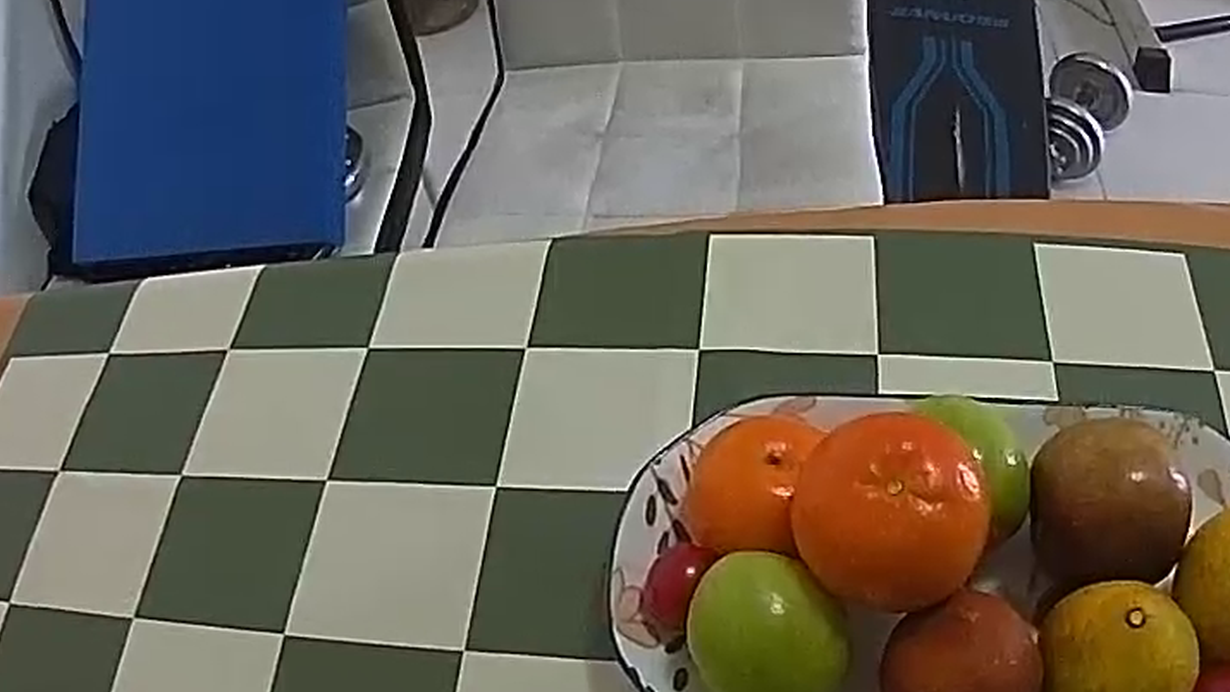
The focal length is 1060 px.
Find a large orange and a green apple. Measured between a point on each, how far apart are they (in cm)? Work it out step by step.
Large orange: at (891, 508), depth ≈ 31.5 cm
Green apple: at (766, 641), depth ≈ 33.2 cm
Offset in the image plane ≈ 5.6 cm
Depth offset = 33.2 − 31.5 = 1.7 cm
Distance = √(offset in the image plane² + depth offset²) = √(5.6² + 1.7²) = 5.9 cm
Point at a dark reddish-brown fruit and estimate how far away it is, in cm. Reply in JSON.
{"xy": [959, 670], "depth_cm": 31.9}
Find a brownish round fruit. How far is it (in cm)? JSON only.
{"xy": [1108, 496], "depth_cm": 34.4}
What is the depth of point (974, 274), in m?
0.482
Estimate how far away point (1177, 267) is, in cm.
47.6
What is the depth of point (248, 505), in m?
0.449
